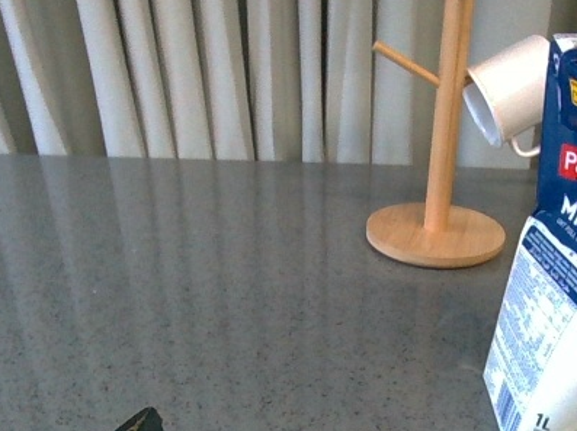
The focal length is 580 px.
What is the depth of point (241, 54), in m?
0.685
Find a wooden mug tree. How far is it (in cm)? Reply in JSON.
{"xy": [438, 234], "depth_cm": 52.7}
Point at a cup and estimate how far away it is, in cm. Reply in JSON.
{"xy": [502, 96], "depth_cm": 45.0}
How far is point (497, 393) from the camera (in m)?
0.328
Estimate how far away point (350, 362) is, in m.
0.373
